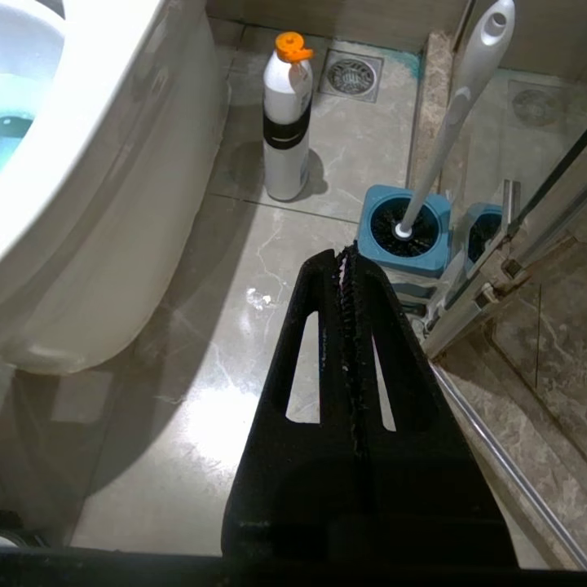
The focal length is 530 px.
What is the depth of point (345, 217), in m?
0.807
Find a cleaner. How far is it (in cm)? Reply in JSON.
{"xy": [287, 72], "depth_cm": 58.9}
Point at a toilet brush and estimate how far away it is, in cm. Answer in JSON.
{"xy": [403, 227], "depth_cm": 59.2}
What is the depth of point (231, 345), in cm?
73.0
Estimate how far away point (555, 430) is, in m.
0.654
